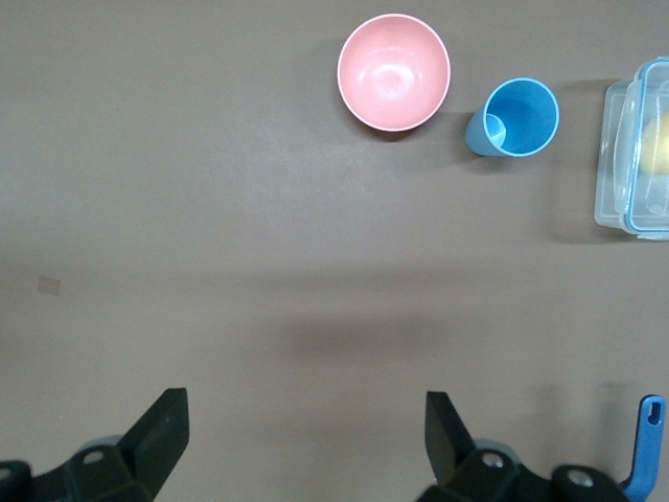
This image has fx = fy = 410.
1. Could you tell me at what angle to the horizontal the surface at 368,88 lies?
14 degrees.
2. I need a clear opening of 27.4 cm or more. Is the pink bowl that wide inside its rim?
No.
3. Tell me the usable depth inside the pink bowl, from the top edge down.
4.0 cm.
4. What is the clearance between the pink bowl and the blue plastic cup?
3.7 cm.
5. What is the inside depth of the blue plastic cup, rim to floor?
10.0 cm.
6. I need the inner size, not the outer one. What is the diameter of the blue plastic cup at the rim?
7.5 cm.
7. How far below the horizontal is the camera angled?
84 degrees.
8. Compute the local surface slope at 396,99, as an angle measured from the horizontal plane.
9 degrees.
